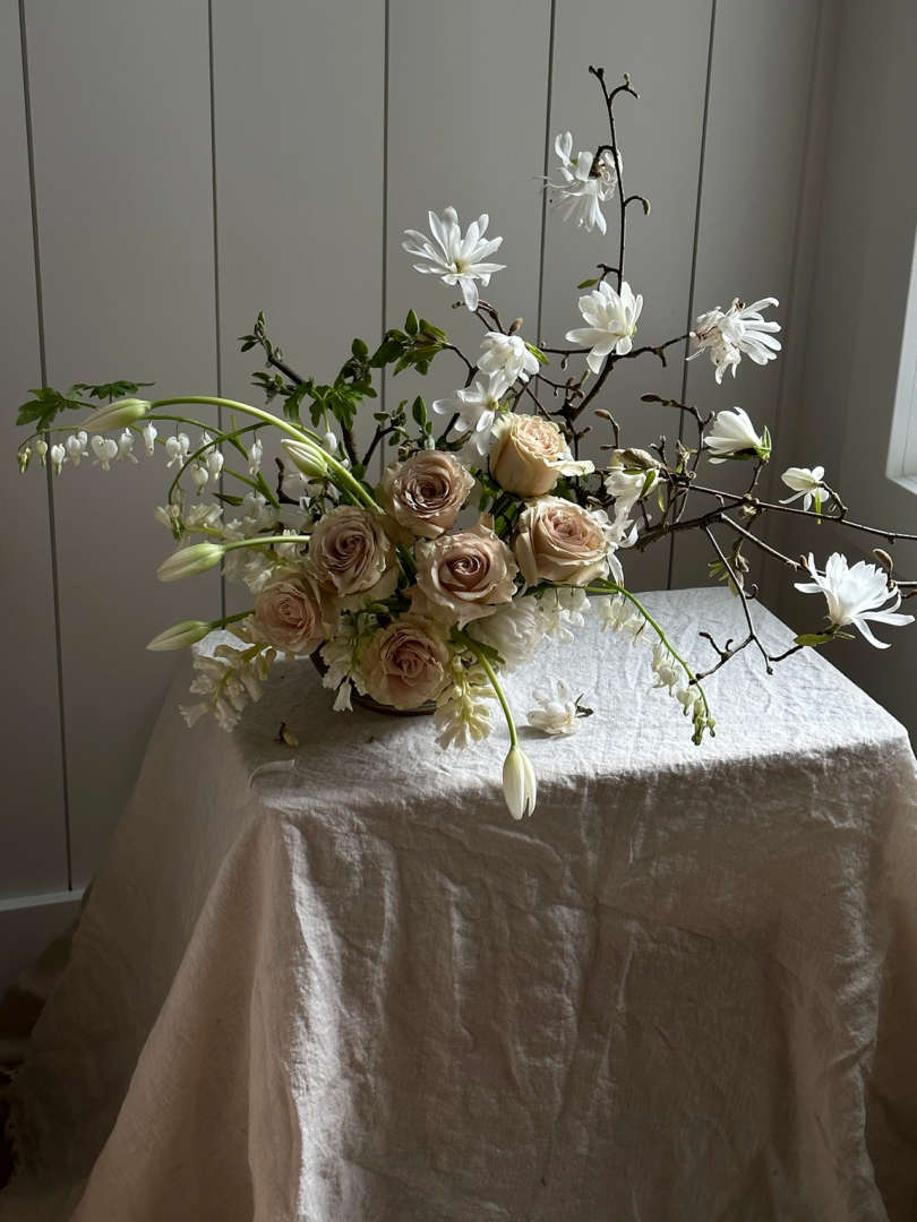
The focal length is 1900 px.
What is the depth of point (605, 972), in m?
1.598
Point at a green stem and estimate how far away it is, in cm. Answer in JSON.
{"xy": [654, 627], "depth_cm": 148.6}
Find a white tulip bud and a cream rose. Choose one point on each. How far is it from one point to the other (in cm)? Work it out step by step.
White tulip bud: at (519, 783), depth ≈ 142.4 cm
Cream rose: at (463, 576), depth ≈ 143.3 cm
Offset across the image ≈ 16.1 cm
Depth offset = 143.3 - 142.4 = 0.9 cm
Total distance = sqrt(offset across the image^2 + depth offset^2) = sqrt(16.1^2 + 0.9^2) = 16.1 cm
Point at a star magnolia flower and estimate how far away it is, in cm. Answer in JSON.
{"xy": [456, 254], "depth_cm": 152.0}
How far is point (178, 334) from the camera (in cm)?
192.9
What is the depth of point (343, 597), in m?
1.462
